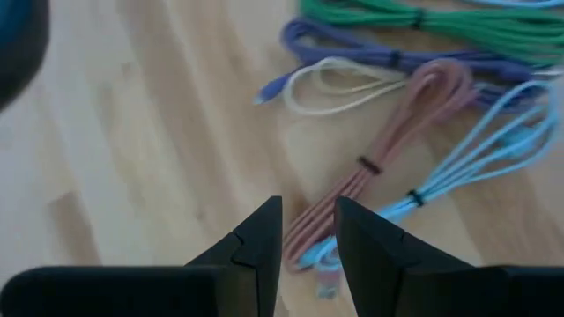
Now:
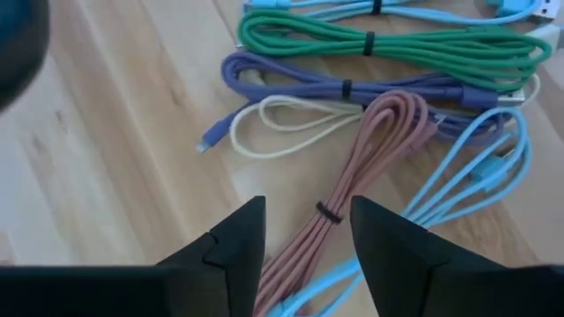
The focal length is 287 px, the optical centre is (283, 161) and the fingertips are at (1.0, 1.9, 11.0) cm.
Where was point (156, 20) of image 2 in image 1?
out of view
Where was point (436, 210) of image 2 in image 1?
[464, 171]
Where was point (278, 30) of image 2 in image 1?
[336, 1]
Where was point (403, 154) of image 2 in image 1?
[438, 120]
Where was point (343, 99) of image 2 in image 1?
[390, 66]
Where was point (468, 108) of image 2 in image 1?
[504, 80]
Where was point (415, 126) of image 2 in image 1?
[454, 94]
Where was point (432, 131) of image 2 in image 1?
[468, 100]
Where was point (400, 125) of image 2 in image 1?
[440, 93]
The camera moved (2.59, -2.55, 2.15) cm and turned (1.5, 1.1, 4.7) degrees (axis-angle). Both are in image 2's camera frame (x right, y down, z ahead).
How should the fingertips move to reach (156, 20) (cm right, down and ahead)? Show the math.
Same point in image 1: out of view, so can't triangulate
Depth by eye ≈ 19.5 cm
Right of the camera ≈ -8.8 cm
Down from the camera ≈ -9.7 cm
Offset = (right, down, depth) - fingertips = (-8.8, -9.7, 19.5) - (1.0, 1.9, 11.0) = (-9.8, -11.6, 8.5) cm
Between the fingers? no
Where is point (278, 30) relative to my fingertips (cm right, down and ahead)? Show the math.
Same point in image 1: (336, 1)
Lens distortion: small
Without the rotation = (336, 1) rotated by (-1.5, -1.1, -4.7) degrees = (317, 8)
Parallax in x = 317 - 278 = 39 px
Pixels from centre = 317 - 283 = 34 px
Depth = (focal length × move right - pixels from centre × move ahead) / parallax = (287 × 2.59 - 34 × 2.15) / 39 = (743.33 - 73.1) / 39 = 670.23 / 39 = 17.2 cm
Right of the camera = (x - centre x) × depth / focal length = (278 - 283) × 17.2 / 287 = -0.3 cm
Down from the camera = (y - centre y) × depth / focal length = (30 - 161) × 17.2 / 287 = -7.9 cm
Offset = (right, down, depth) - fingertips = (-0.3, -7.9, 17.2) - (1.0, 1.9, 11.0) = (-1.3, -9.8, 6.2) cm
Between the fingers? no
